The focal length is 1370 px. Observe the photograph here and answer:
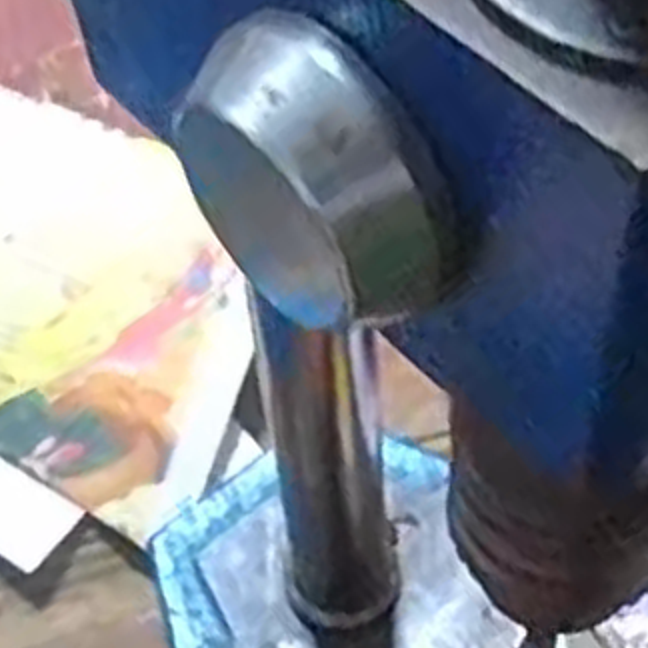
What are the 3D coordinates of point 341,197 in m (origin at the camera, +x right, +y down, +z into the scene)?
(0.002, -0.017, 0.179)

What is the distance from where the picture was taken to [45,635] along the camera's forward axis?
514 millimetres

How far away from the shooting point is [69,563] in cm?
53.3

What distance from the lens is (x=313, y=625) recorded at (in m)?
0.457

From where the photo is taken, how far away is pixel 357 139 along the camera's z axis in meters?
0.178

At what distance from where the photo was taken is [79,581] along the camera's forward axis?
53.3cm

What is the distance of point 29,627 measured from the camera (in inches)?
20.41

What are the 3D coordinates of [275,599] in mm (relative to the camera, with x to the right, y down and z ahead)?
(-16, 93, 462)

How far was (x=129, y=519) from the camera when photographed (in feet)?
1.736

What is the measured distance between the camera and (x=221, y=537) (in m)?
0.479

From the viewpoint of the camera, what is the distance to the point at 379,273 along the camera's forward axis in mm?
183

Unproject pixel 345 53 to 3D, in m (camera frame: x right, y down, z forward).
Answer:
(0.003, -0.036, 0.180)

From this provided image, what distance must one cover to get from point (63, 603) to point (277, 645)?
4.37 inches

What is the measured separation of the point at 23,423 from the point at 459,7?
1.346ft
